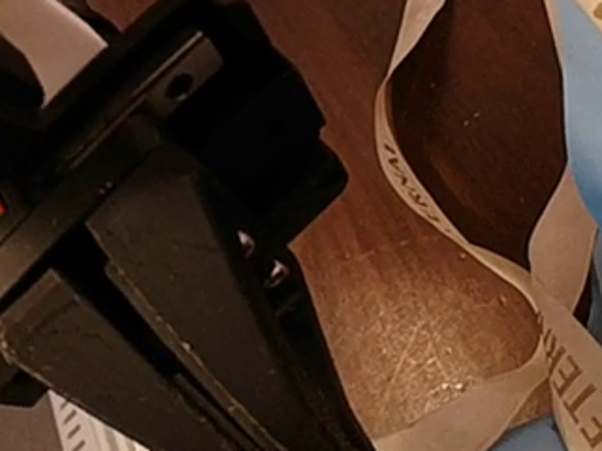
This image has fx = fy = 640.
From the look of it, the spot at (518,388) is 17.6 centimetres from the camera.
From the look of it, the spot at (512,425) is 16.8 centimetres from the camera.
Of the two, the spot at (305,235) and the spot at (110,36), the farther is the spot at (305,235).
The spot at (300,314) lies at roughly 14.2 centimetres from the camera.
The spot at (371,418) appears at a camera distance of 25.3 centimetres.
The spot at (384,111) appears at a camera distance of 28.3 centimetres.
The real-world distance between the spot at (512,425) and the spot at (110,36) is approximately 14.9 centimetres.
